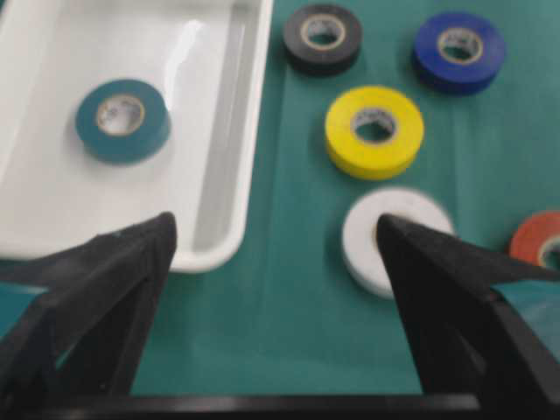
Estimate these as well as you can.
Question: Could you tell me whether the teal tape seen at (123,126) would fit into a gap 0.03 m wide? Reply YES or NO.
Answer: NO

